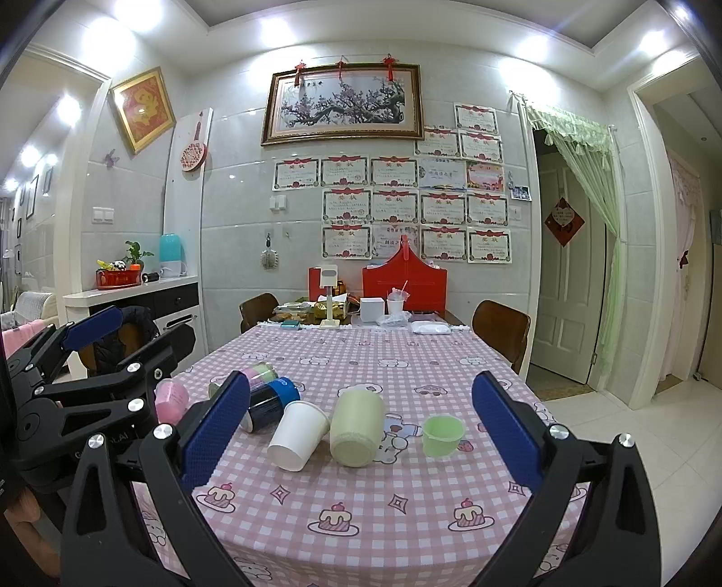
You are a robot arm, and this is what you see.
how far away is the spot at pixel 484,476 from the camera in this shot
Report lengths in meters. Roughly 0.287 meters.
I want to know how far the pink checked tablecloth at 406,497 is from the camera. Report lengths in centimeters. Roughly 26.9 centimeters.
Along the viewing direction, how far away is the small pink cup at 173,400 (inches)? Roughly 14.5 inches.
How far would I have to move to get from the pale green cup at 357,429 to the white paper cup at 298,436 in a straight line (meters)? Roughly 0.078 meters.
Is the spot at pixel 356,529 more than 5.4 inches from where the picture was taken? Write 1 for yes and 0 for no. 1
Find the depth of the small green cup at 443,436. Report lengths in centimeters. Roughly 36.2 centimeters.
